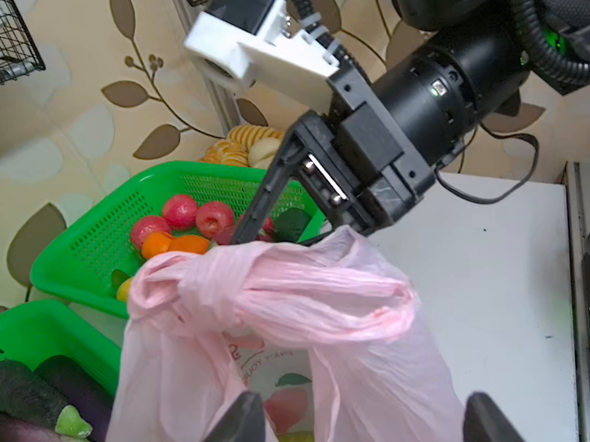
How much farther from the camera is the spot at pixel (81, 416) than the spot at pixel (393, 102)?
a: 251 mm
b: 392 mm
a

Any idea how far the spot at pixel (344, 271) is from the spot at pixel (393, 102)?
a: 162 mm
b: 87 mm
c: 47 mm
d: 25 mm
b

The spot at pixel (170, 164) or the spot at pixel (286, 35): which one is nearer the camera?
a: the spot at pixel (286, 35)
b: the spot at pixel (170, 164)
a

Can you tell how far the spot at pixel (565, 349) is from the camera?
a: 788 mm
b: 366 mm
b

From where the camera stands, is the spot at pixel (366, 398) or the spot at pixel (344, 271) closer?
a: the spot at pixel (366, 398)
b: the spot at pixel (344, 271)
b

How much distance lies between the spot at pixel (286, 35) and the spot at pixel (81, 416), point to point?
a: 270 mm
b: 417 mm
b

